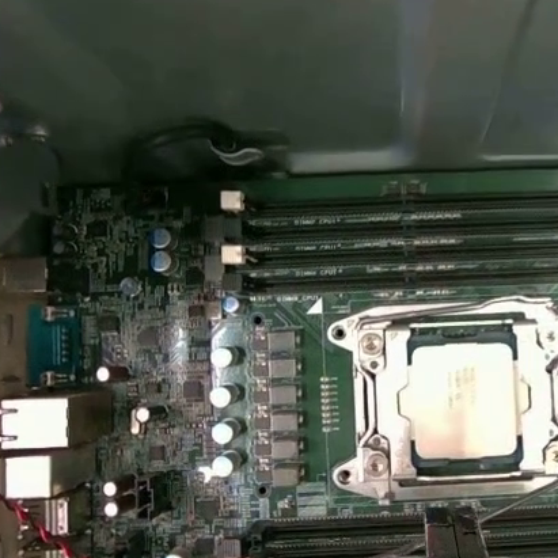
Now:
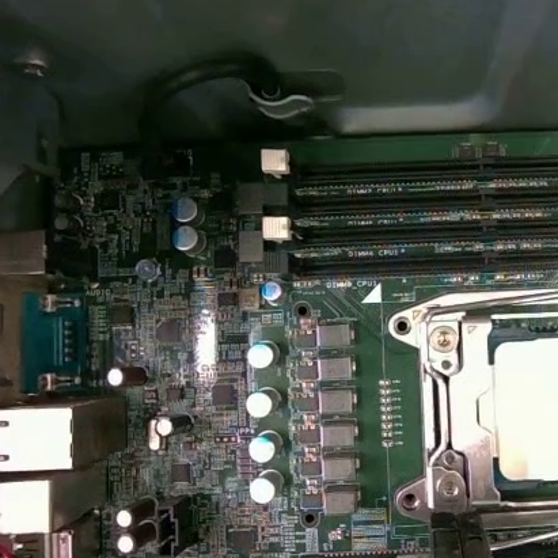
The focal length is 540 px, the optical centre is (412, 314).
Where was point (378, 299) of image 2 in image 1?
[319, 310]
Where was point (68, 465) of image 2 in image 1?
[64, 443]
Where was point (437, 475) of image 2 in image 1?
[366, 455]
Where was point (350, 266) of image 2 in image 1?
[297, 284]
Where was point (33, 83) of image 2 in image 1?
[38, 146]
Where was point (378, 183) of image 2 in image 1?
[320, 215]
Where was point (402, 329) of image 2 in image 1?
[339, 335]
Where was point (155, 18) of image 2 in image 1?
[132, 101]
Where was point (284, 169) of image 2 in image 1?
[239, 206]
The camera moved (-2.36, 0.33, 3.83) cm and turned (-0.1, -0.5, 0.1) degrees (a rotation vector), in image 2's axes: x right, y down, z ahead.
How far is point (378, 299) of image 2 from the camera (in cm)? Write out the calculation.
In image 1: (319, 310)
Lens distortion: small
Without the rotation = (319, 310) rotated by (0.1, 0.5, -0.1) degrees = (324, 309)
Disparity in x = 324 - 378 = -54 px
Pixels from centre = 324 - 412 = -88 px
Depth = (focal length * move right - pixels from centre * move ahead) / disparity = (540 * (-2.36) - (-88) * 3.83) / (-54) = (-1274.4 - (-337.04)) / (-54) = -937.36 / (-54) = 17.4 cm
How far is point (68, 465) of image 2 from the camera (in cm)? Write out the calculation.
In image 1: (64, 443)
Lens distortion: too large to triangulate
Estimated depth: about 14.2 cm
